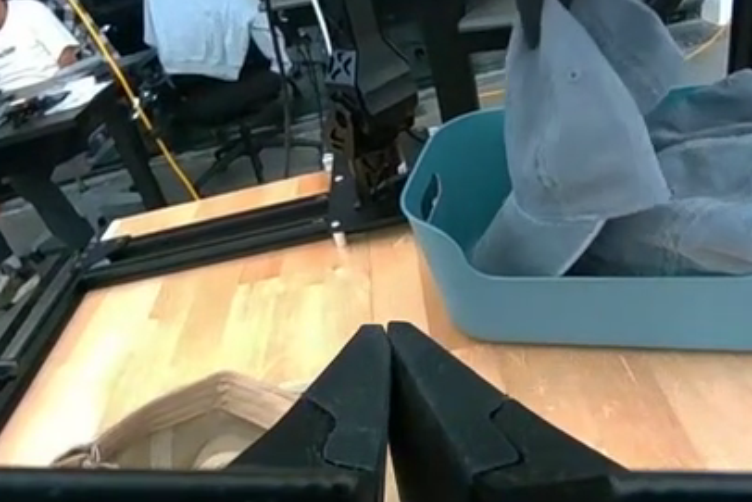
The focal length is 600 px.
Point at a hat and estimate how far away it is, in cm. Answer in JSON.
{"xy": [584, 173], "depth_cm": 35.1}
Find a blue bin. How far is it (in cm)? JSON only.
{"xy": [749, 313], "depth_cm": 35.8}
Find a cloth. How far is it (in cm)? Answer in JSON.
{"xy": [202, 8], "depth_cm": 277.0}
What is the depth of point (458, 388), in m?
0.08
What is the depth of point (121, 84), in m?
2.04
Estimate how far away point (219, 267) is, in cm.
66.5
